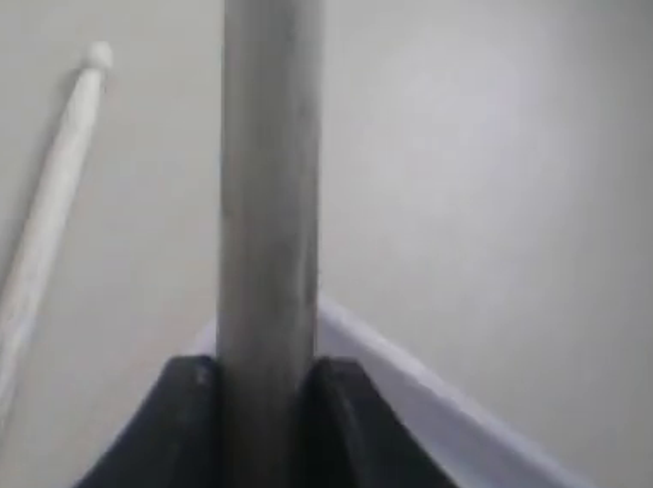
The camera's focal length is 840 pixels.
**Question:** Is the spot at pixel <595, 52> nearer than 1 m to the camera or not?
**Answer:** yes

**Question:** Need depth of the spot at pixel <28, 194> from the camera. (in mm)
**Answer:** 323 mm

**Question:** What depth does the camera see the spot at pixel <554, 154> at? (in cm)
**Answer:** 39.8 cm

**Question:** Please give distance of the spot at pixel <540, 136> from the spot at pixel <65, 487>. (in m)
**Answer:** 0.260 m

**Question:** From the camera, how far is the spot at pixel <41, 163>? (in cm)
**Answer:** 33.1 cm

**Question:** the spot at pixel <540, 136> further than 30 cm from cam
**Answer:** yes

